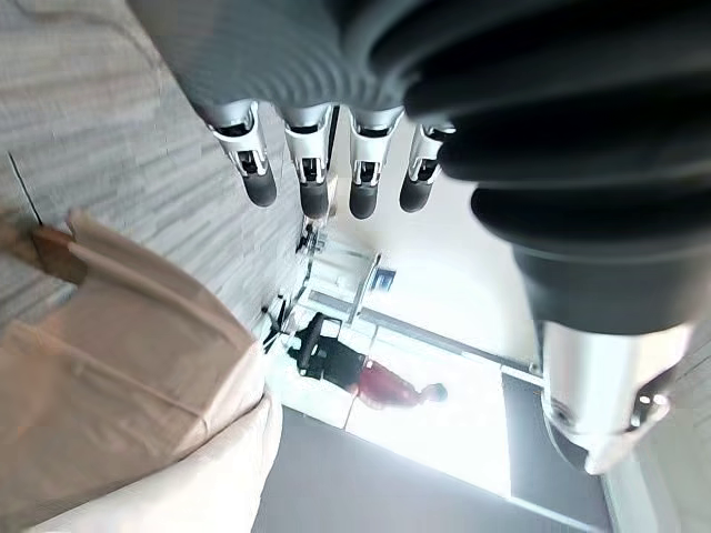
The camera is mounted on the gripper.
The camera sees pixel 257,383 at a depth of 28.0 inches.
Between pixel 229,111 and pixel 157,330, the greater distance from the camera belongs to pixel 157,330.
Pixel 482,190 lies at a distance from pixel 279,60 of about 2.0 inches.
In this photo, of pixel 187,496 and pixel 279,60, the more distant one is pixel 187,496.
